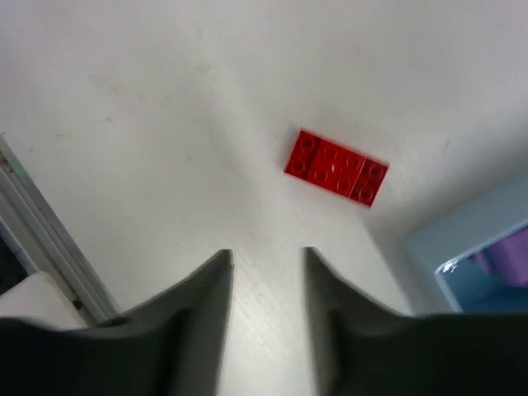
Input: Shifting the flat red lego located at (336, 168) which way, left or right in the camera view, would widen the horizontal gap between it and the purple lego located at (525, 255)?
Output: Left.
Input: To place a caption next to the purple lego located at (525, 255) inside the gap between the purple lego located at (525, 255) and the gripper, should it sit to the left or right of the purple lego located at (525, 255)?
Output: Left.
Input: Would the light blue bin located at (486, 226) mostly fit inside a crop of the image's right half?
Output: Yes.
Input: Scanning the photo bottom row first and moving up, which gets encountered earlier, the flat red lego located at (336, 168) or the purple lego located at (525, 255)?
Output: The purple lego.
